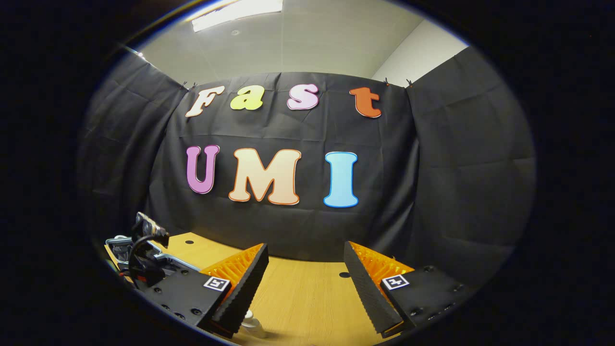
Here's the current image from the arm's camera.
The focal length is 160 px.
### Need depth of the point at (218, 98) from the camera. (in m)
0.847

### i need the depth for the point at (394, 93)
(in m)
0.864

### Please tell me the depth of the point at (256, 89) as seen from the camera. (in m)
0.873

